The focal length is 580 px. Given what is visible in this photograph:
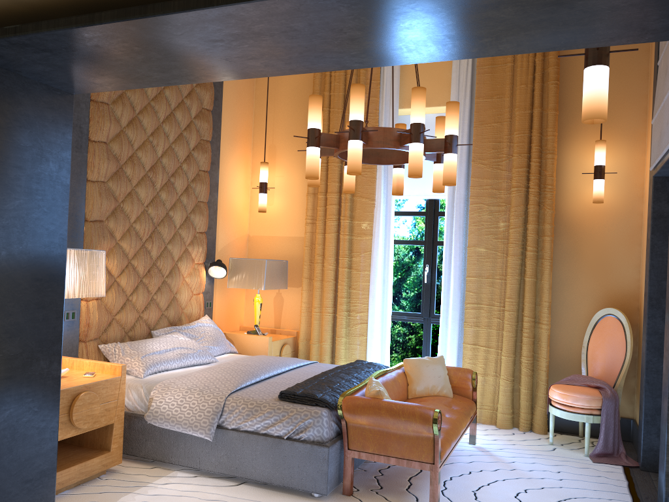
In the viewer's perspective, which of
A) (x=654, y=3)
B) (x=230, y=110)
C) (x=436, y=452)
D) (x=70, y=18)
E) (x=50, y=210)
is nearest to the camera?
(x=654, y=3)

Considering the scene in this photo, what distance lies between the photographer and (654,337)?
4.23 m

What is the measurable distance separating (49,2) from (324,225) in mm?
4158

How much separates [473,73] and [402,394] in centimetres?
312

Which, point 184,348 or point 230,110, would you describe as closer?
point 184,348

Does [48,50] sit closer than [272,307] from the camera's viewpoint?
Yes

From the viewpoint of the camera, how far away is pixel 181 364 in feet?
14.7

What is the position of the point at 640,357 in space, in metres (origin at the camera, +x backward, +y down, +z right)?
(-4.82, 0.78, 2.55)

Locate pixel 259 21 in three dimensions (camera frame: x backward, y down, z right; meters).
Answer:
(-1.71, -0.71, -0.22)

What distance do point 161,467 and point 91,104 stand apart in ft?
8.56

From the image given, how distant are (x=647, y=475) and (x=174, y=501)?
3.27m

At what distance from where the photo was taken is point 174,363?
442 cm

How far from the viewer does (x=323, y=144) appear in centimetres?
374

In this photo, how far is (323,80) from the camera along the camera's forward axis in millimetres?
5983

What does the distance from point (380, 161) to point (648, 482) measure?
2.92 m

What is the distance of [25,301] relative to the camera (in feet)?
7.86

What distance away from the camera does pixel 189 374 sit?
4157 mm

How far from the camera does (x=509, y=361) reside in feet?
16.9

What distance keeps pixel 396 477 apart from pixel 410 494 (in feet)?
0.94

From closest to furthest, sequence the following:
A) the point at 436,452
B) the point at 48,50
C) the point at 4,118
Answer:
the point at 48,50
the point at 4,118
the point at 436,452

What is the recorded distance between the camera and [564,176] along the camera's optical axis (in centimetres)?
524

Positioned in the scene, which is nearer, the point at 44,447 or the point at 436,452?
the point at 44,447

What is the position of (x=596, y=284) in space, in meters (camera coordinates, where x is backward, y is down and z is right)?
(-5.12, 0.19, 2.32)
